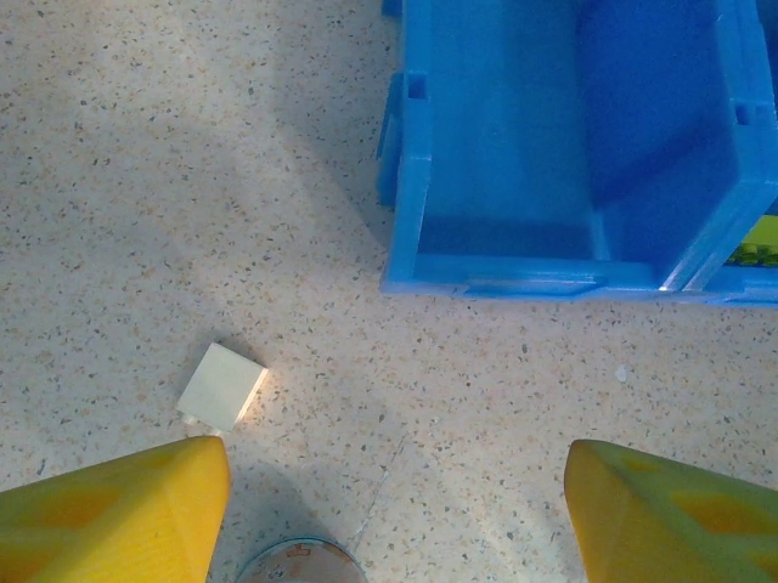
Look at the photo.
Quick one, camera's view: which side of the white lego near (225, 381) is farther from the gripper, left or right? Left.
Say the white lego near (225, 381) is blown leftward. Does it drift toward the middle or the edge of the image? The edge.
